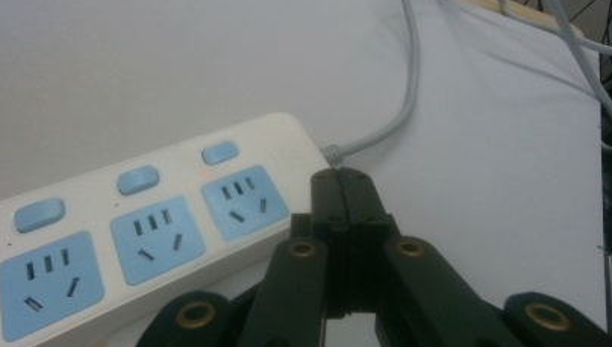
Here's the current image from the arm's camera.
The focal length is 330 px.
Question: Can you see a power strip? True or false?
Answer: true

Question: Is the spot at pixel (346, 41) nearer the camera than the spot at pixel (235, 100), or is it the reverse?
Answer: the spot at pixel (235, 100)

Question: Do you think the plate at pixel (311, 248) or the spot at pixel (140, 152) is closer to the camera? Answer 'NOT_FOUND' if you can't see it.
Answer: NOT_FOUND

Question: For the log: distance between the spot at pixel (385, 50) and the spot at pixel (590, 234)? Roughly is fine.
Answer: 206 millimeters

